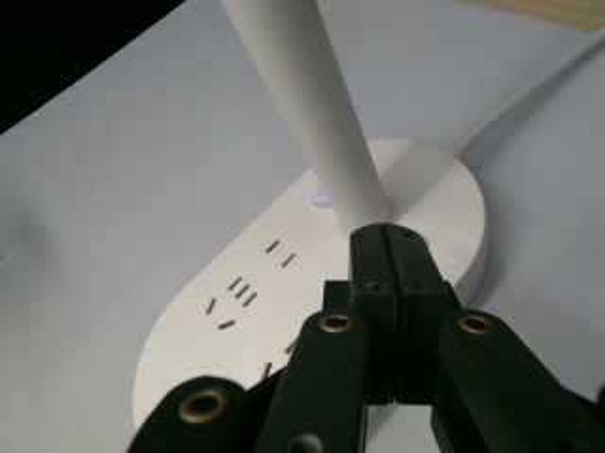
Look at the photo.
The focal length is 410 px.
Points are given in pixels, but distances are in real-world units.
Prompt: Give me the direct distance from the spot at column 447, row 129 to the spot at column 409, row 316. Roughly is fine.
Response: About 18 centimetres

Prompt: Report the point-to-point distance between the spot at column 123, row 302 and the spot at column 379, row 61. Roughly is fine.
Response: About 23 centimetres

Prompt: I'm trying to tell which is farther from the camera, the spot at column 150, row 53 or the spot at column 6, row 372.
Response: The spot at column 150, row 53

